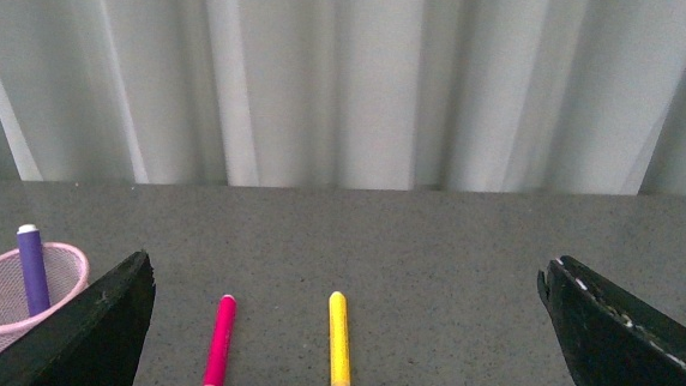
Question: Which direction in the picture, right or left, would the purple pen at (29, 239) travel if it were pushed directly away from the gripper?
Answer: left

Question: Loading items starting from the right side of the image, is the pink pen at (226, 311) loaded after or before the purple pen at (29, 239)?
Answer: before

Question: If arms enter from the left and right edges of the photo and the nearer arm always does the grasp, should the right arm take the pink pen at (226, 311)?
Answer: no

